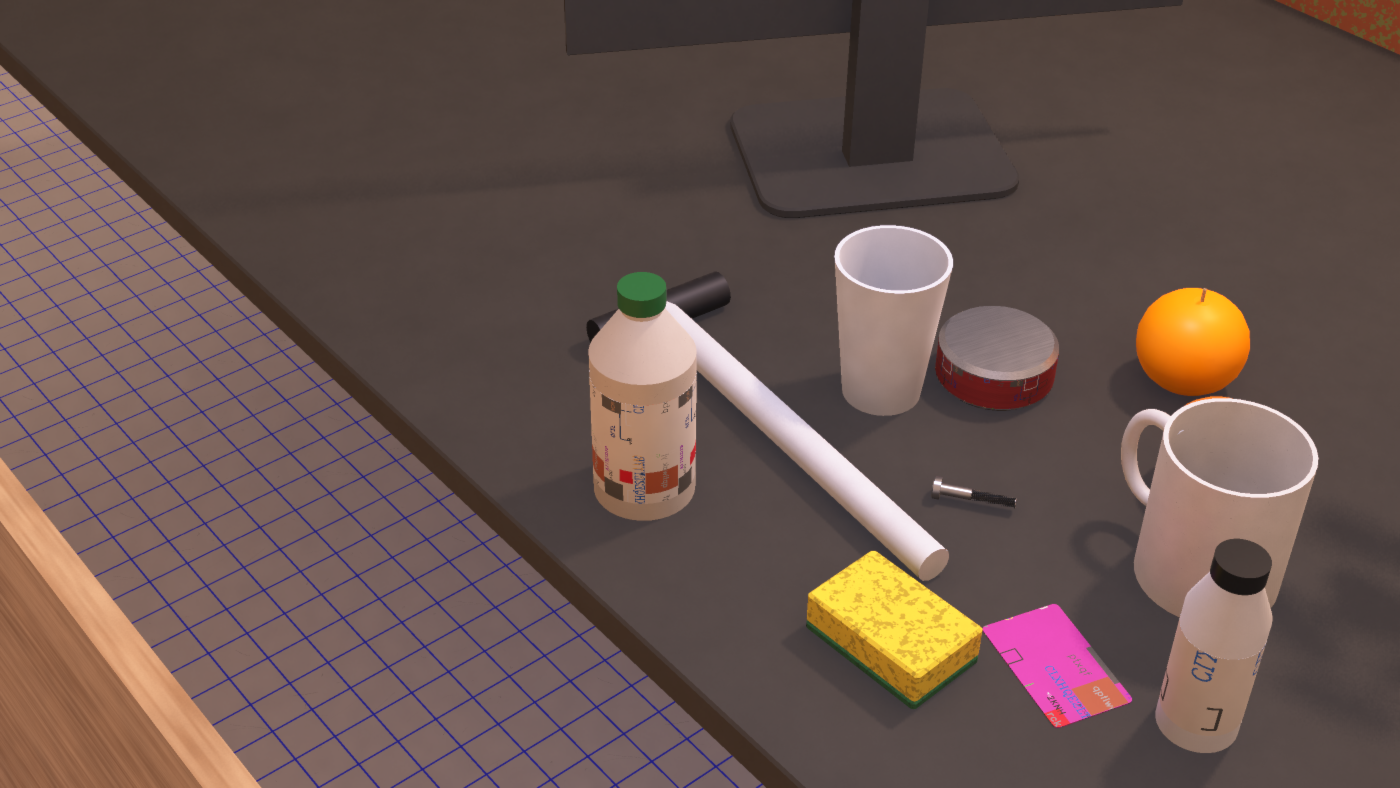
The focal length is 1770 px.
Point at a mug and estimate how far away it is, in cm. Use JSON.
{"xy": [1207, 511], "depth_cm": 103.7}
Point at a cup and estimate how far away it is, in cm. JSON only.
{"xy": [888, 319], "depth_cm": 117.6}
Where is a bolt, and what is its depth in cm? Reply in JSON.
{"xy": [968, 493], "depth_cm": 116.5}
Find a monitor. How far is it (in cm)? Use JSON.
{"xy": [881, 101], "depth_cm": 143.9}
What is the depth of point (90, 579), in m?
0.881
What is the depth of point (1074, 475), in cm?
119.5
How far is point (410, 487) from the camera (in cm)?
209.0
